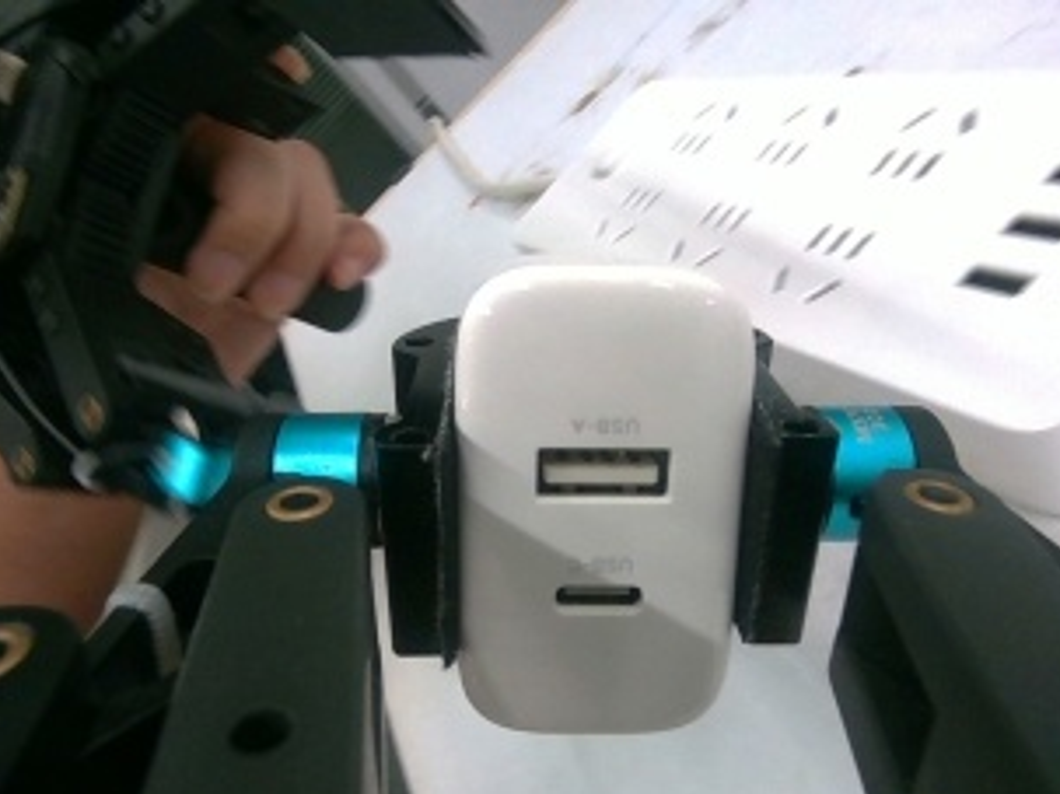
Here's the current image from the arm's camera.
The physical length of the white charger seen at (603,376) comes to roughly 5.7 centimetres.
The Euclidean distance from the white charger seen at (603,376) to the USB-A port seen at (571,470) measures 1.2 centimetres.
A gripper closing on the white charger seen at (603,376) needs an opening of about 3.3 centimetres.
